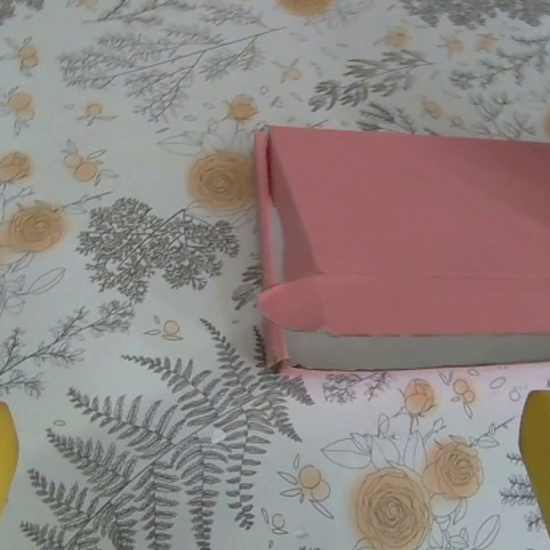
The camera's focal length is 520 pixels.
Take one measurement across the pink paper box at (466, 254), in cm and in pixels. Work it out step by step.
Real size ~ 13.0 cm
Edges: (466, 139), (466, 364)
Size in the image = 364 - 139 = 225 px
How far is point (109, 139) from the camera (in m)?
0.305
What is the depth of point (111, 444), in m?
0.241
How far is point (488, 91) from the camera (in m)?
0.375
